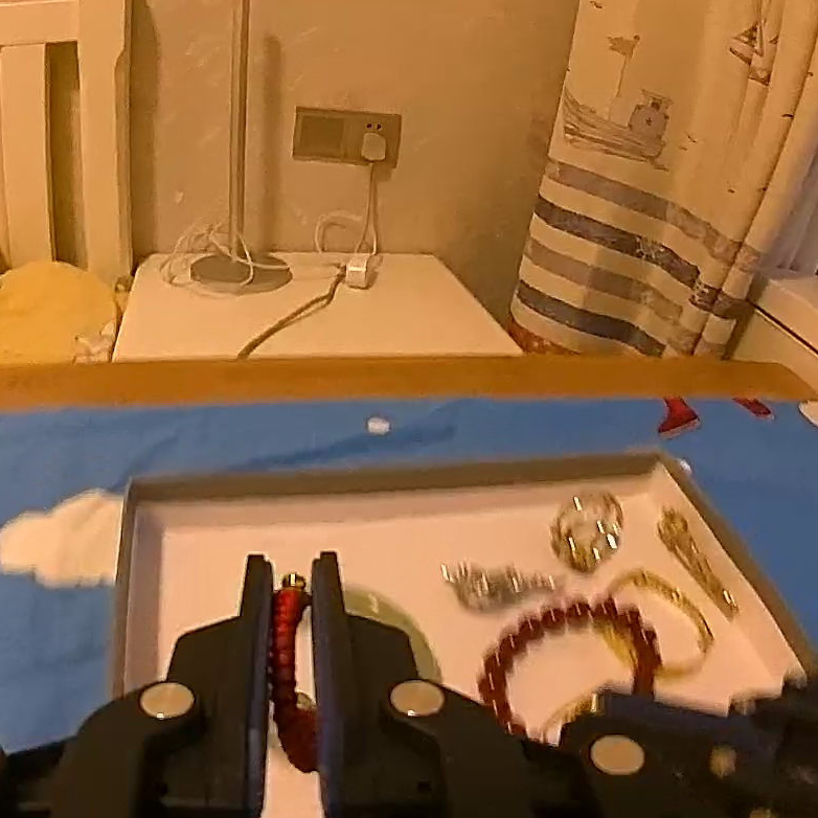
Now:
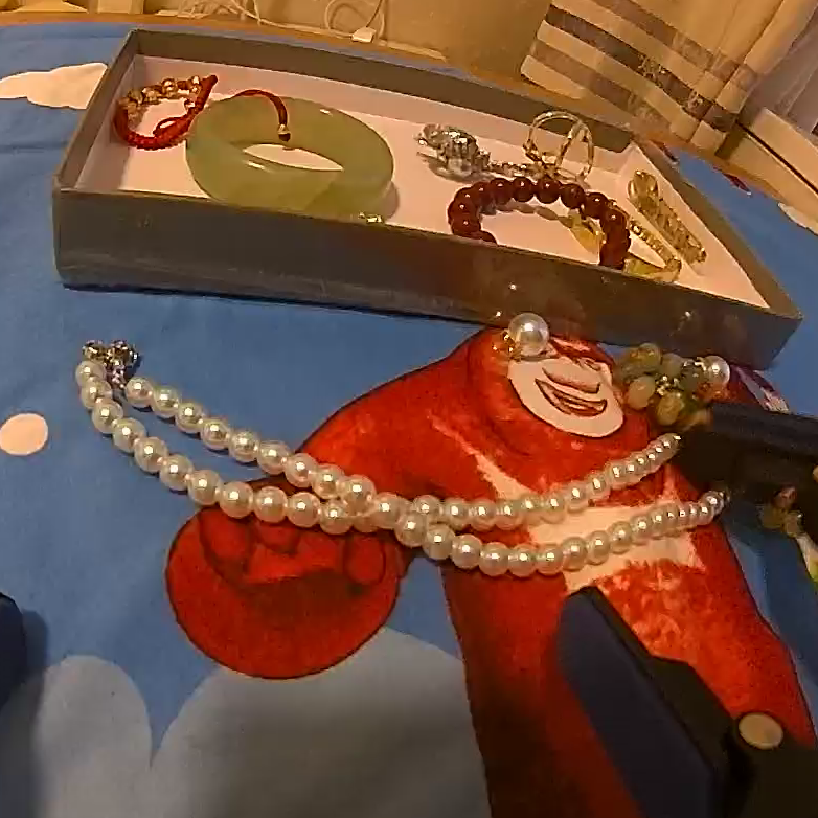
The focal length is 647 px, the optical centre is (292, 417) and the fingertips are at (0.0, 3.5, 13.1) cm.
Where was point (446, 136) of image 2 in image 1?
[470, 578]
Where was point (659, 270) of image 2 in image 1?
[691, 668]
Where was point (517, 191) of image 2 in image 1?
[548, 625]
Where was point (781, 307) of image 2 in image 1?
[806, 658]
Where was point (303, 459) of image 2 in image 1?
out of view
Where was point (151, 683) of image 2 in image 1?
out of view
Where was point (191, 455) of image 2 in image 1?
out of view
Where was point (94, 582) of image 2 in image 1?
out of view
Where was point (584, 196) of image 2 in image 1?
[615, 612]
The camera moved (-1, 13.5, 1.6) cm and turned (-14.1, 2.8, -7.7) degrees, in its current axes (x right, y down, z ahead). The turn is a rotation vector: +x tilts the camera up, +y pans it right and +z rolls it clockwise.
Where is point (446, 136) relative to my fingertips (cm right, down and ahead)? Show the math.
Same point in image 1: (470, 578)
Lens distortion: too large to triangulate
Depth by eye ≈ 26.2 cm
Right of the camera ≈ 6.8 cm
Down from the camera ≈ -12.5 cm
From the fingertips = (right, down, depth) − fingertips = (6.8, -12.5, 26.2) − (0.0, 3.5, 13.1) = (6.8, -16.0, 13.1) cm
Would the fingertips close on that exact spot? no
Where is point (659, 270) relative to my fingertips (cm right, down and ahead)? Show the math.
Same point in image 1: (691, 668)
Lens distortion: too large to triangulate
Depth by eye ≈ 25.0 cm
Right of the camera ≈ 16.4 cm
Down from the camera ≈ -6.6 cm
From the fingertips = (right, down, depth) − fingertips = (16.4, -6.6, 25.0) − (0.0, 3.5, 13.1) = (16.4, -10.1, 11.9) cm
Would the fingertips close on that exact spot? no
